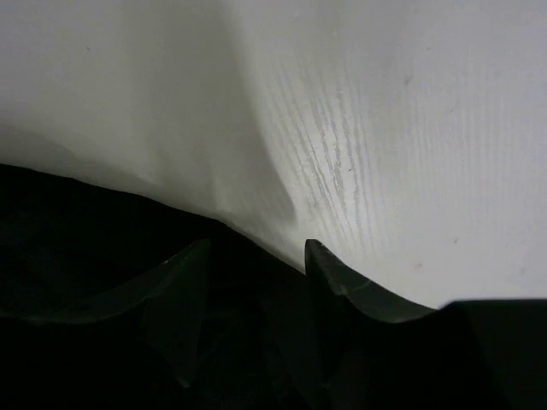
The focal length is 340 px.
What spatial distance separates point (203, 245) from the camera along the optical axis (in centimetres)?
13.2

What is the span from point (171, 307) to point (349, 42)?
0.115 meters

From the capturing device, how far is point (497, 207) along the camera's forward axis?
182mm

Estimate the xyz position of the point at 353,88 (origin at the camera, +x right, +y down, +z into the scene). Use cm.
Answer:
(3.2, -5.0, 13.8)

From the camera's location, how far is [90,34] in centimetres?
11.5

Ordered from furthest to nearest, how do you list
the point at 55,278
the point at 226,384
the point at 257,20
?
the point at 226,384 → the point at 55,278 → the point at 257,20

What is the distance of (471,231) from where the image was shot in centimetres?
18.7

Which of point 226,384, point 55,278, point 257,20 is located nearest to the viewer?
point 257,20

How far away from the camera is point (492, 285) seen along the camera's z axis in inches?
8.37

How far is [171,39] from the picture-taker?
12.0 centimetres

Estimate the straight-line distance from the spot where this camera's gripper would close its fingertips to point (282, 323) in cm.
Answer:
5.4

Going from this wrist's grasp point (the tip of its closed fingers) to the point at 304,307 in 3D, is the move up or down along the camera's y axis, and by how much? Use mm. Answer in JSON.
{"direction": "down", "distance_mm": 36}

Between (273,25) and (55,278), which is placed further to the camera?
(55,278)

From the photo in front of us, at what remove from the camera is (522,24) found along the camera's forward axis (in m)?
0.136

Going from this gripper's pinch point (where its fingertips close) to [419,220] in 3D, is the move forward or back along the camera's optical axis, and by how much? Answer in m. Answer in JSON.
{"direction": "forward", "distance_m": 0.028}

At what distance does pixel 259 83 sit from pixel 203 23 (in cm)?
2.9

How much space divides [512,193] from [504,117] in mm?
46

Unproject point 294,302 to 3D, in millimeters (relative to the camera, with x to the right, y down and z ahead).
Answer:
(10, 49, 177)

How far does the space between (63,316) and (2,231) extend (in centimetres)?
10.8

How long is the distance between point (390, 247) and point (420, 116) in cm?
7.1

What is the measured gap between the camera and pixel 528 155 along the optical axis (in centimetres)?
16.8

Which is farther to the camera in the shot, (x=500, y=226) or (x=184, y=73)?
(x=500, y=226)

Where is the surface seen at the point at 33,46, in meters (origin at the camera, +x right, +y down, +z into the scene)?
(-0.084, -0.056, 0.114)

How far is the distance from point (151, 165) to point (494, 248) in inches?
7.68

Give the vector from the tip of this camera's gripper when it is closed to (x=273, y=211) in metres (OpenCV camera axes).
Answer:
(0.005, -0.015, 0.012)

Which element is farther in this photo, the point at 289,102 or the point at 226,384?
the point at 226,384

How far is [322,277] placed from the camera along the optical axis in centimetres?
10.6
